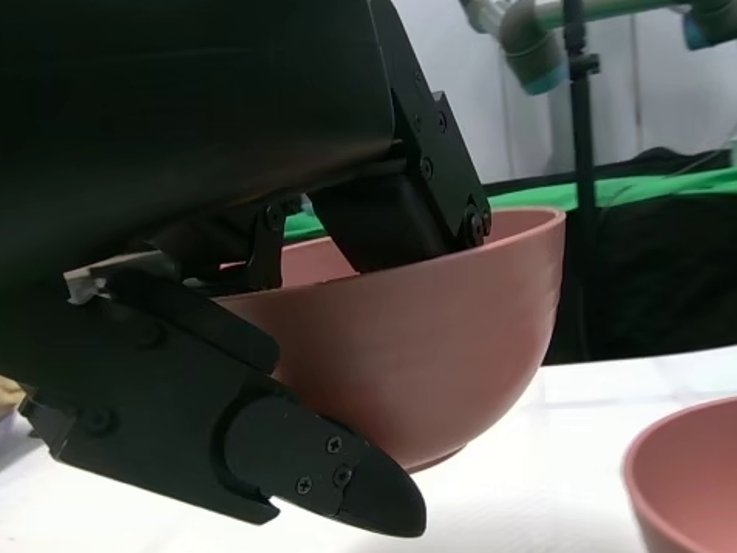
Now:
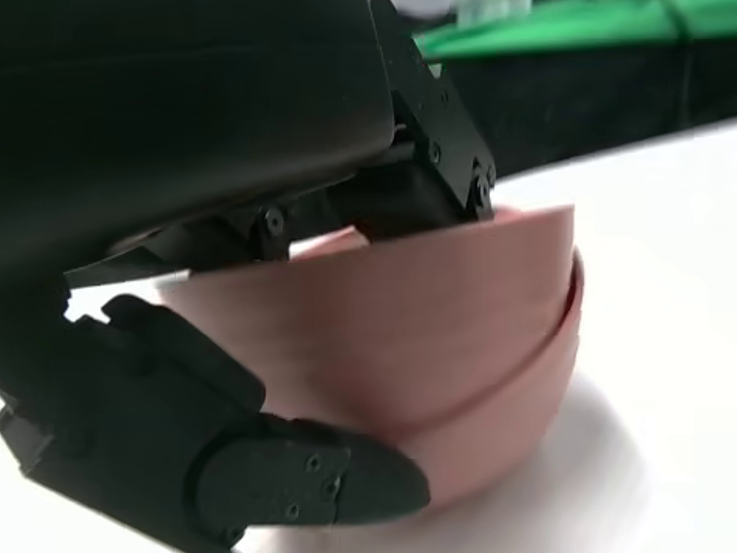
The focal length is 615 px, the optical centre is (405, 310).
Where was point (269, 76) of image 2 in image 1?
on the gripper
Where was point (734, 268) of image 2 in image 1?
out of view
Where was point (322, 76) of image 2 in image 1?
on the gripper
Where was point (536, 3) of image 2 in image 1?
out of view
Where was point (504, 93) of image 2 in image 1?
out of view
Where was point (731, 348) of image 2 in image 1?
out of view
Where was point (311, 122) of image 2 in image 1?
on the gripper
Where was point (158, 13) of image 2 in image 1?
on the gripper
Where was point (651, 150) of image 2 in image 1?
out of view
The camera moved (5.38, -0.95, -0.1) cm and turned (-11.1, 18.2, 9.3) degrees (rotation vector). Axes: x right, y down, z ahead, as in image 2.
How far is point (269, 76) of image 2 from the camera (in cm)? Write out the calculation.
In image 1: it moves with the camera, so can't triangulate
Depth ≈ 7.5 cm
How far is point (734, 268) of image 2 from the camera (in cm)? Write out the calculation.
In image 1: out of view, so can't triangulate
Depth ≈ 29.9 cm
